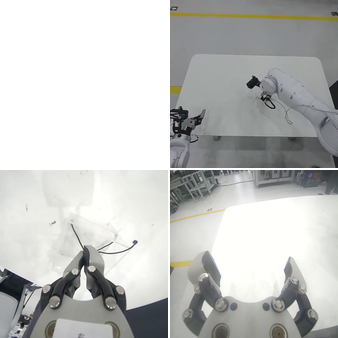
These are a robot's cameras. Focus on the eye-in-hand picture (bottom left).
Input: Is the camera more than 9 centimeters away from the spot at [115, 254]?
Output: yes
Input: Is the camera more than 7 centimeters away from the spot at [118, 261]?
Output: yes
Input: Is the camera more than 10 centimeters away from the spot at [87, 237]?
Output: yes
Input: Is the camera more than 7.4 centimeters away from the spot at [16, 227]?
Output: yes
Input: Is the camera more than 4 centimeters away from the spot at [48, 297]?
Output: yes
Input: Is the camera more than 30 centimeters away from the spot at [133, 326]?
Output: yes
